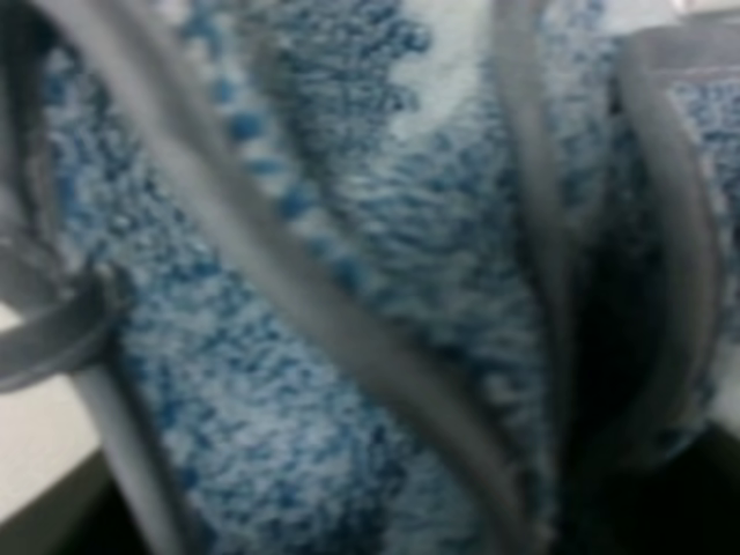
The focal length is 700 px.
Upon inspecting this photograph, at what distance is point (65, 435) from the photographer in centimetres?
14.4
